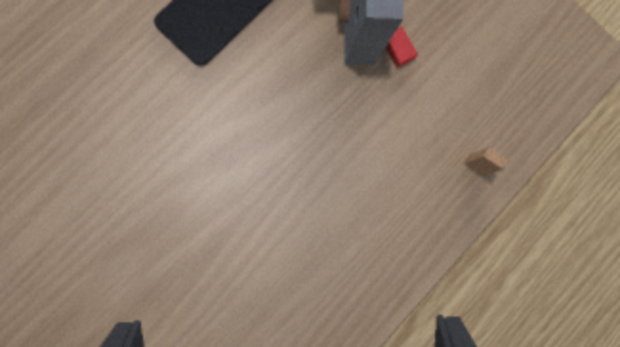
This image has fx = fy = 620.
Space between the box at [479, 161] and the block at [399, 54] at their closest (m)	0.112
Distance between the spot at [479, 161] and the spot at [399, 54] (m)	0.132
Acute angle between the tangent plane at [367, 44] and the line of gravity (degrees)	0
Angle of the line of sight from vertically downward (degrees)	8
